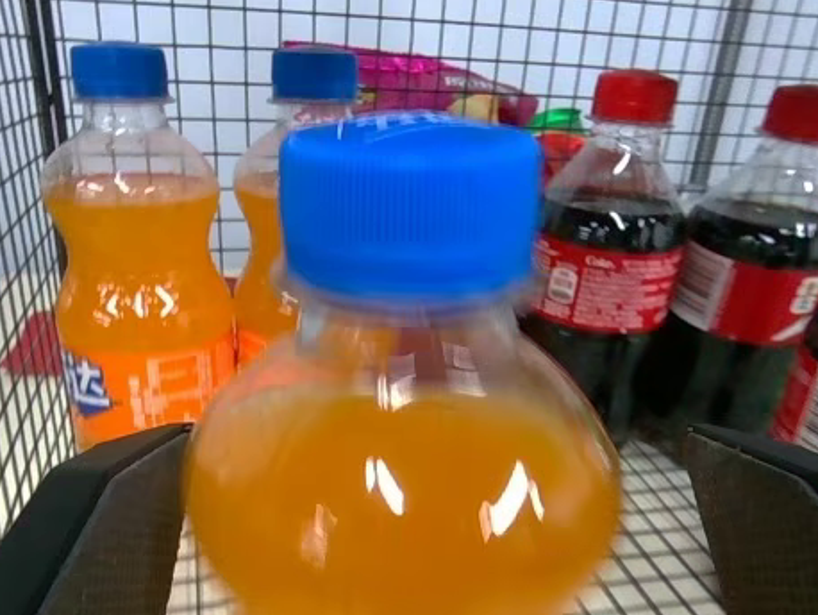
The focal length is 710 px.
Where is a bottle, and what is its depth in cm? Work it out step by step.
Pixel: (145, 320)
Edges: (69, 248), (207, 231)
Size in pixels = sqrt((207 - 69)**2 + (248 - 231)**2) = 139 px
Real size ~ 4.6 cm
Distance = focal length * real size / size in pixels = 710 * 4.6 / 139 = 23.5 cm
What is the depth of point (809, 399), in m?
0.21
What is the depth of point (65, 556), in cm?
6.3
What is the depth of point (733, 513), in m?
0.09
